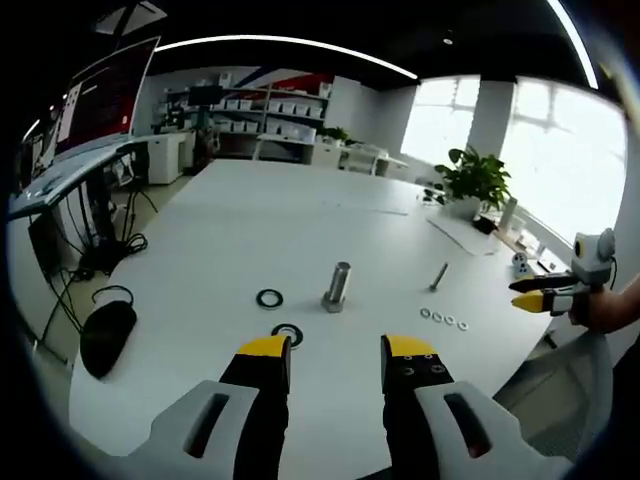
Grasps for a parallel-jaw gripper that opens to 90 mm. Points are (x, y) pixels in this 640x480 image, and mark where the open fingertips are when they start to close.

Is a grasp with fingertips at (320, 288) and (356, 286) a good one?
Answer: Yes

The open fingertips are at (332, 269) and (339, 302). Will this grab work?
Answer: Yes

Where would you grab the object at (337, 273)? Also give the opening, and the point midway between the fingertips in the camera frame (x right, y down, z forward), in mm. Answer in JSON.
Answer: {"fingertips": [[328, 275], [349, 296]], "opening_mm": 44, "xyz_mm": [7, 53, 262]}

